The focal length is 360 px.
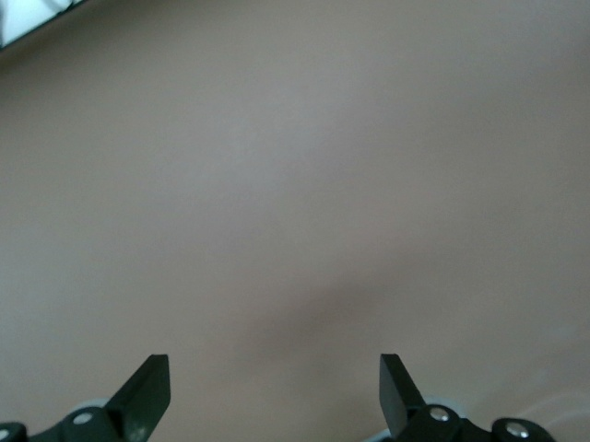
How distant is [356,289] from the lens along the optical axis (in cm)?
57.8

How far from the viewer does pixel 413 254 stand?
0.571 meters

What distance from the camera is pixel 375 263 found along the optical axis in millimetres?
574

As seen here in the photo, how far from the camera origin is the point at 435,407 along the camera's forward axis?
113 millimetres

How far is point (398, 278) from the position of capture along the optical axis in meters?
0.573

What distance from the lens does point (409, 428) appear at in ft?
0.326

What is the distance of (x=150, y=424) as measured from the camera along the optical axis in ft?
0.430
